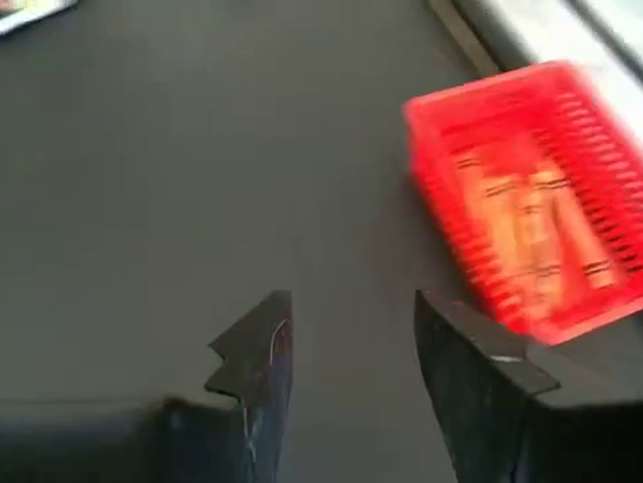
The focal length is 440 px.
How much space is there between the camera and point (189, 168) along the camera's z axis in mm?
299

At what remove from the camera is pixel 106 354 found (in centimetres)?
24.6

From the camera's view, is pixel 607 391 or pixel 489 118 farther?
pixel 489 118

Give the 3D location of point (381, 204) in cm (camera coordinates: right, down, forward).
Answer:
(4.0, -2.5, 29.4)

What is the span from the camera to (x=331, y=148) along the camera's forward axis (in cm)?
31.1

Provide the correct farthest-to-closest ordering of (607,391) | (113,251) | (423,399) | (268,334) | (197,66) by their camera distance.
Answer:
1. (197,66)
2. (113,251)
3. (423,399)
4. (268,334)
5. (607,391)

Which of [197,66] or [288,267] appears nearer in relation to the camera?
[288,267]

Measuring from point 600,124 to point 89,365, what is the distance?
0.34 metres

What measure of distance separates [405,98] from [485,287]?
0.16m

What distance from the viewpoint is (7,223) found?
0.28m

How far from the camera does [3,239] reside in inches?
10.71

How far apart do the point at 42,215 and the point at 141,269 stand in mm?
80

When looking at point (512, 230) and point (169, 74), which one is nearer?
point (512, 230)

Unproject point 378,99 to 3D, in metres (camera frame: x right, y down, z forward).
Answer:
(0.043, -0.108, 0.330)

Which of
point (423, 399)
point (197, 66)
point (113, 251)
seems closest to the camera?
point (423, 399)

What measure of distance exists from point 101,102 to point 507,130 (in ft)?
0.97

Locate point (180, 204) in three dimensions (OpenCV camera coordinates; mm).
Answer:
(-95, -25, 288)

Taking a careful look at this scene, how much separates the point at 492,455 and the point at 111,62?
0.37 metres

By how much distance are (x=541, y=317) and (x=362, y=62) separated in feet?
0.75

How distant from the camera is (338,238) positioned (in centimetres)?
28.2

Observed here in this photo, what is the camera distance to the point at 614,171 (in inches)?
10.49

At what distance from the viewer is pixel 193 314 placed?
10.15 inches

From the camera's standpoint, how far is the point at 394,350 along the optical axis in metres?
0.26
